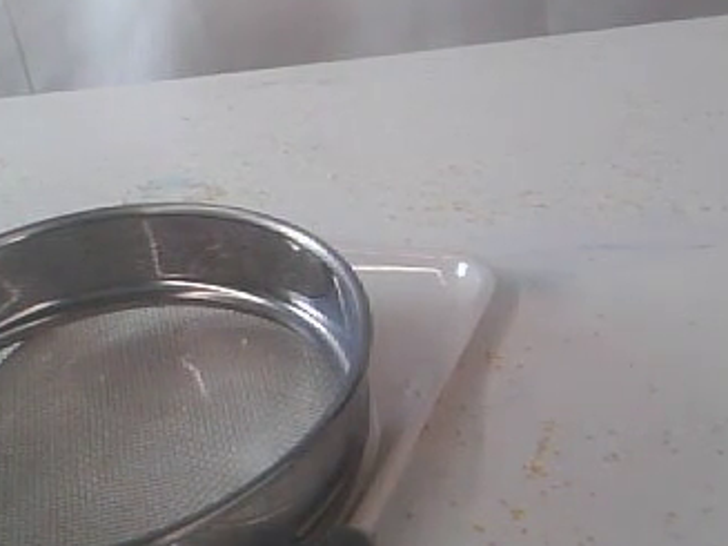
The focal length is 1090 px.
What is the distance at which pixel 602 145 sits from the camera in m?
0.568

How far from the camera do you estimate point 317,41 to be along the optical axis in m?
0.792

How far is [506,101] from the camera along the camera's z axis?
2.076 feet

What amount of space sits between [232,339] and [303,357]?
0.120 ft

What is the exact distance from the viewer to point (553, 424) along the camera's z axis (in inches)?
15.46

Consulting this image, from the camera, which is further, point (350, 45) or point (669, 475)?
point (350, 45)

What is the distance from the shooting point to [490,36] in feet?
2.539

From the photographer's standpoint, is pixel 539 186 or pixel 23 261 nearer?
pixel 23 261

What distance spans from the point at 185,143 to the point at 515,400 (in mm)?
321

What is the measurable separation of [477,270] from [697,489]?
151 mm

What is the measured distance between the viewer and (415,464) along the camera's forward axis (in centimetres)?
38.4

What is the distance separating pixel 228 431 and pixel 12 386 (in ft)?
0.344

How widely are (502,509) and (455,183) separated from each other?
0.764 ft

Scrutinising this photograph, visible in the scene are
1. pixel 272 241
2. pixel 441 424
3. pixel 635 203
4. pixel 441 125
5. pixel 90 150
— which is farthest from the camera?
pixel 90 150

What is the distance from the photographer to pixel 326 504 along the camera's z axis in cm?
35.2

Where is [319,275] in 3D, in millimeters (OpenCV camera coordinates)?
(-17, 1, 414)

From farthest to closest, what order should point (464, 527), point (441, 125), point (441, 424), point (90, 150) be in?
point (90, 150), point (441, 125), point (441, 424), point (464, 527)

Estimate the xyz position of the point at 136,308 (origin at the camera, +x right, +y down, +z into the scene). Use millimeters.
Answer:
(-99, 16, 475)

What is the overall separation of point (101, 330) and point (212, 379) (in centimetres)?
6.5

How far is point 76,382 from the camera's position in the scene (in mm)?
448

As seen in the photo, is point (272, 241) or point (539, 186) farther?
point (539, 186)

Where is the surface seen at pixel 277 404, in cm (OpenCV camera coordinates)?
(-3.3, 5.0, 41.7)

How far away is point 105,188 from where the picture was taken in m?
0.620
